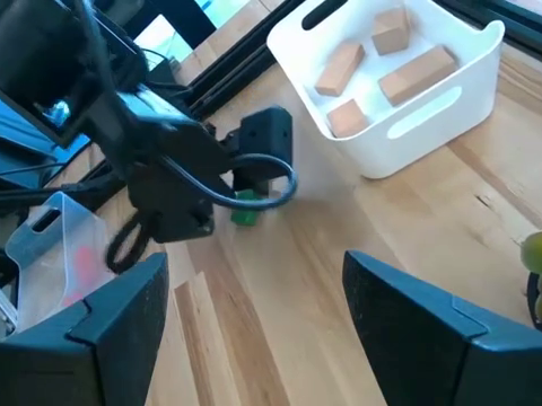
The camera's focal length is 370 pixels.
> Hit the tan block at (x=433, y=65) from its left side, as seen in the image: would it move toward the picture's middle?
No.
> Which direction in the picture, right or left, would the tan cube at (x=392, y=29) travel if it were pushed directly toward the gripper?
Left.
> Suppose the robot wants the tan cube at (x=392, y=29) dead centre in its view. Should it rotate the camera left or right?
Right.
